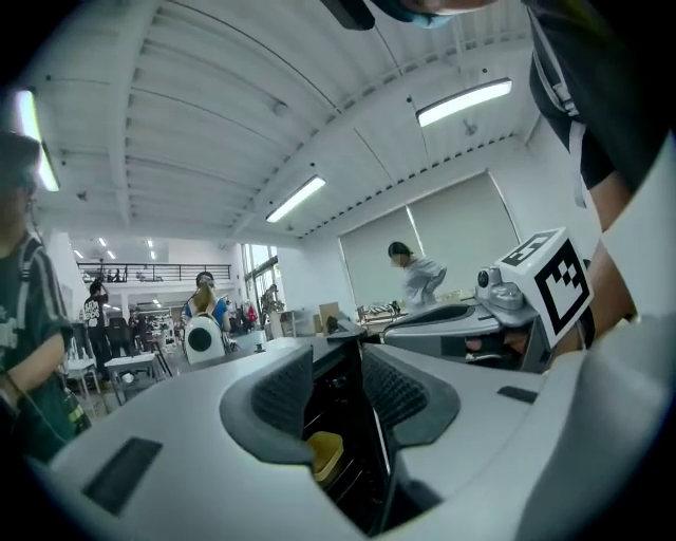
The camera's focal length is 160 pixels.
proximity winner the spot at x=438, y=184 vs the spot at x=340, y=236: the spot at x=438, y=184
greater camera distance (the spot at x=450, y=255, the spot at x=348, y=291): the spot at x=348, y=291
sensor-to-spot at x=214, y=211 distance: 2.48 m
excess range of the spot at x=462, y=220 relative to the spot at x=414, y=128: 1.02 m
line length the spot at x=414, y=128 to the spot at x=438, y=184: 1.42 m
est. distance the spot at x=340, y=236 to the spot at x=462, y=220: 2.91 m
